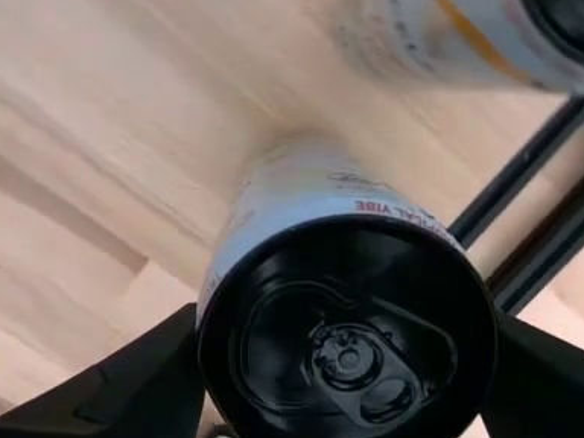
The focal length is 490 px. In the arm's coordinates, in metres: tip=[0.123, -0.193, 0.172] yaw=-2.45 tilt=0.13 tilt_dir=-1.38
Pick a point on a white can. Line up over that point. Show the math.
White can: pixel (344, 347)
Spot straight below the gripper: (344, 319)
Gap right in the picture ≈ -0.002 m
Gap up in the picture ≈ 0.002 m
Picture right, in the arm's axes = (cos(yaw), sin(yaw)) = (cos(-2.45), sin(-2.45)) = (-0.770, -0.638)
Picture up, in the arm's axes = (-sin(yaw), cos(yaw)) = (0.638, -0.770)
Move = gap right * picture right + gap up * picture up = -0.002 * (-0.770, -0.638) + 0.002 * (0.638, -0.770) = (0.003, 0.000) m
Target = tip + move = (0.123, -0.193) + (0.003, 0.000) = (0.126, -0.193) m
Length of the move = sqrt(0.003^2 + 0.000^2) = 0.003 m
Lined up to begin with (within 0.02 m)? 0.003 < 0.02, so yes
